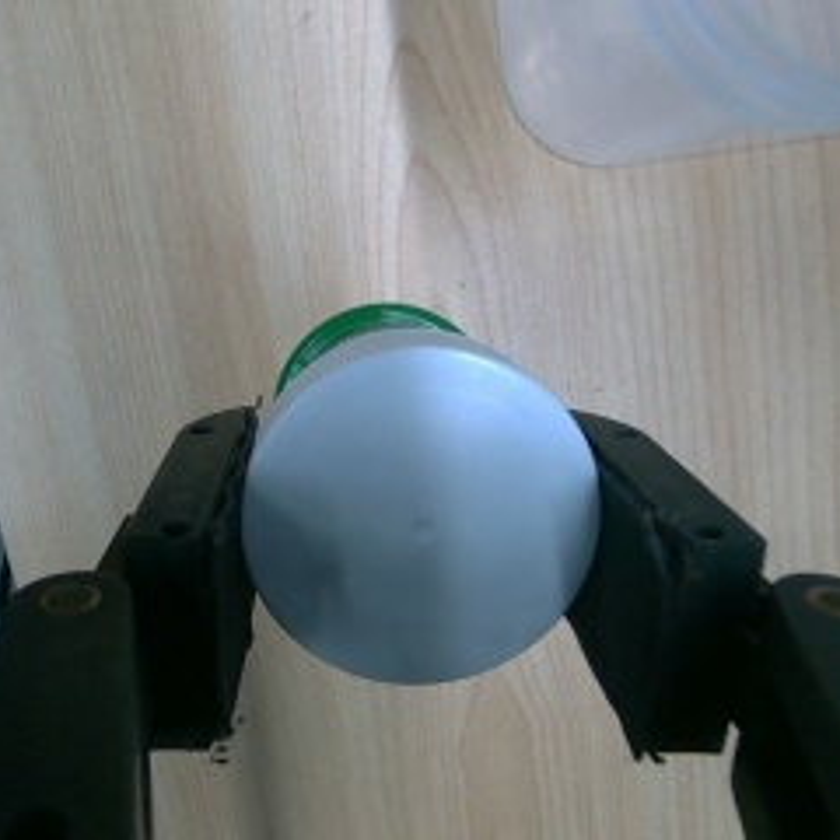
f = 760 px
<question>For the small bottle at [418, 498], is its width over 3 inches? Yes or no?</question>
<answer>no</answer>
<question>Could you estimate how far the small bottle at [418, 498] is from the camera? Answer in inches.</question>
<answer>3.3 inches</answer>
